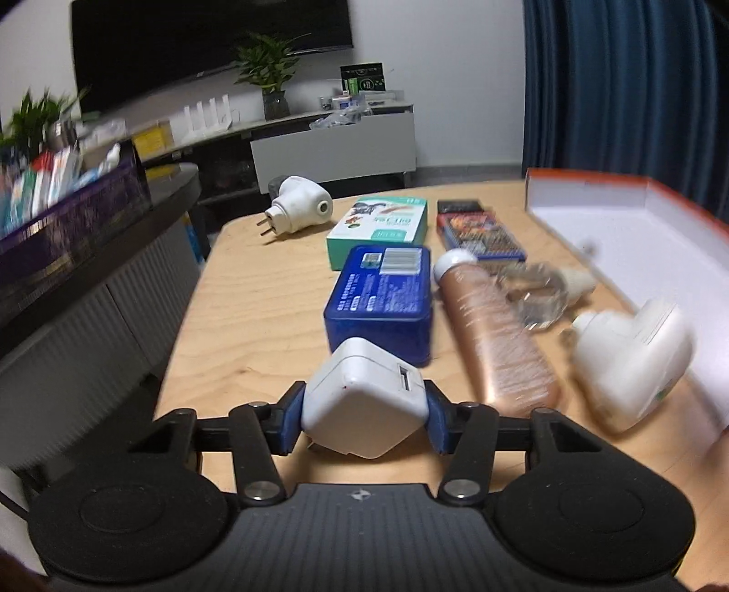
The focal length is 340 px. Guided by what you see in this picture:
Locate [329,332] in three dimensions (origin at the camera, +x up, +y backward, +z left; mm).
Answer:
(-11, -187, 18)

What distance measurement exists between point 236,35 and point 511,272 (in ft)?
5.259

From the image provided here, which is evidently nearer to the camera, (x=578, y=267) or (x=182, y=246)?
(x=578, y=267)

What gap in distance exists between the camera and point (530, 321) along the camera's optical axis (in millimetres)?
197

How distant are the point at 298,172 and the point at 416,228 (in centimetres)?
103.4

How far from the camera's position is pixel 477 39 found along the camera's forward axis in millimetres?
1224

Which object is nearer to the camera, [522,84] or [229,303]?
[229,303]

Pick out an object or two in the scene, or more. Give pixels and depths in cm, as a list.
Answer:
- plug (300,210): 32.4 cm
- bottle (491,333): 17.2 cm
- counter (255,296): 26.2 cm
- tray (637,242): 28.3 cm
- tin (380,292): 19.2 cm

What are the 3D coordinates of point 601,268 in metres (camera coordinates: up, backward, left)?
(0.039, -0.250, -0.215)

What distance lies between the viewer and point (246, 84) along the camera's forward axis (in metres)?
1.234

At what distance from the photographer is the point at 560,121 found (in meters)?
1.209

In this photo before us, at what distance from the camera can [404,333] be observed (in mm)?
177

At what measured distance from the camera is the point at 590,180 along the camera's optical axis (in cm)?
33.5

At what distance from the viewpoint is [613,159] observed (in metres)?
0.983

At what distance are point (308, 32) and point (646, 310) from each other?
164.1 cm

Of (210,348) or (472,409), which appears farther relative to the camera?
(210,348)

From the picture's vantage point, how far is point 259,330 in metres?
0.228

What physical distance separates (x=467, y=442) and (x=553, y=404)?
0.091m
